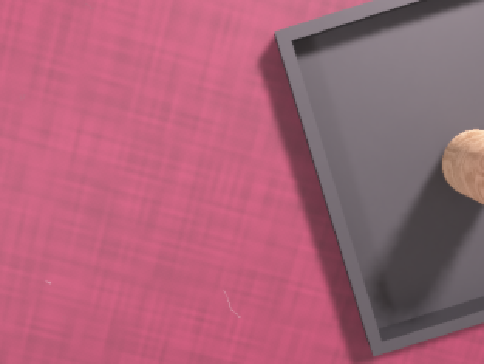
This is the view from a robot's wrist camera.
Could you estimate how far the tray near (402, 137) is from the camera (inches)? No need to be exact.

I'd say 12 in.

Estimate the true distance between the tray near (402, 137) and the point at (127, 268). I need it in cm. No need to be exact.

Looks like 17 cm.

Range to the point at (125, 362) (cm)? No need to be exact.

33 cm.

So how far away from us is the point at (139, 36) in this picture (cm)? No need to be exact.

That's 30 cm.

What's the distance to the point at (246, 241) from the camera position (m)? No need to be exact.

It's roughly 0.32 m from the lens.

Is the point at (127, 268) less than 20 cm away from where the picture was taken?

No.

